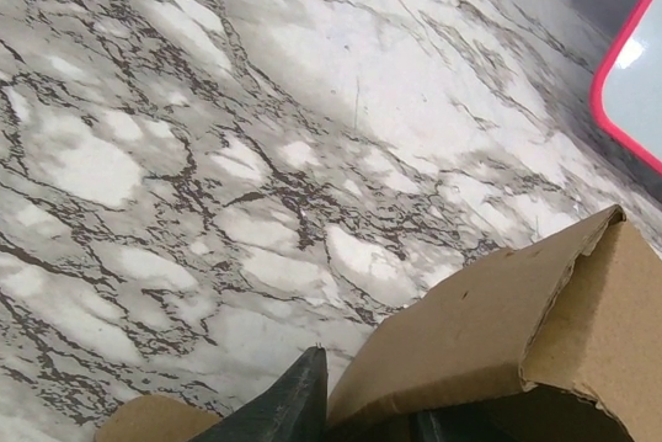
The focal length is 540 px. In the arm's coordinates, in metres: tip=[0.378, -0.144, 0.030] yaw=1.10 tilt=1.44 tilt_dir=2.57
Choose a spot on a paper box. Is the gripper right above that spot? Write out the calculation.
Paper box: pixel (628, 347)
Spot straight below the gripper: (365, 359)
Offset right in the picture ~ 0.007 m
Offset up in the picture ~ -0.021 m, ignoring height (the point only appears above the landing spot because of the viewpoint)
Picture right, in the arm's axes = (cos(yaw), sin(yaw)) = (cos(1.10), sin(1.10)) = (0.454, 0.891)
Picture up, in the arm's axes = (-sin(yaw), cos(yaw)) = (-0.891, 0.454)
Move = offset right * picture right + offset up * picture up = 0.007 * (0.454, 0.891) + (-0.021) * (-0.891, 0.454) = (0.022, -0.003) m
Target = tip + move = (0.378, -0.144) + (0.022, -0.003) = (0.400, -0.147) m
Length of the move = sqrt(0.022**2 + (-0.003)**2) = 0.022 m
Lined up (within 0.02 m)? 0.022 >= 0.02, so no
